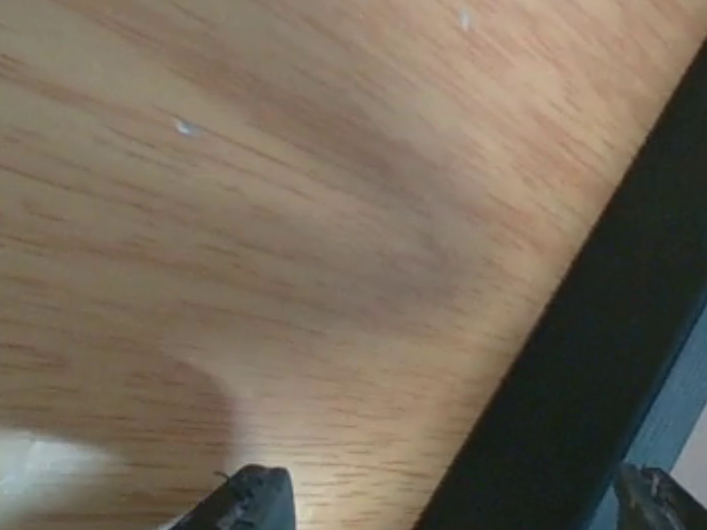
[request] How far do you reckon the spot at pixel x=117, y=145 is from the spot at pixel x=487, y=63 (centimetres)? Round it.
[reply] Approximately 5 centimetres.
[request] Order the spot at pixel x=400, y=438 and the spot at pixel x=117, y=145 by distance to the camera: which is closest?
[reply] The spot at pixel x=117, y=145.
[request] Quick one: depth of the spot at pixel x=278, y=412 (centimetres)? Round it.
[reply] Approximately 11 centimetres.
[request] Please give distance of the spot at pixel x=400, y=438 from the spot at pixel x=270, y=496. I need it in centimetres. Round it.
[reply] Approximately 4 centimetres.
[request] Less than 5 centimetres between the lens and the spot at pixel x=270, y=496? Write 1 for yes and 0 for no.
[reply] 0
[request] Compare the depth of the spot at pixel x=487, y=63 and the spot at pixel x=675, y=199. Which is farther?
[reply] The spot at pixel x=675, y=199.
[request] I want to know how far the spot at pixel x=244, y=107 is from the camera. I need it in centimetres. Round it.
[reply] Approximately 9 centimetres.
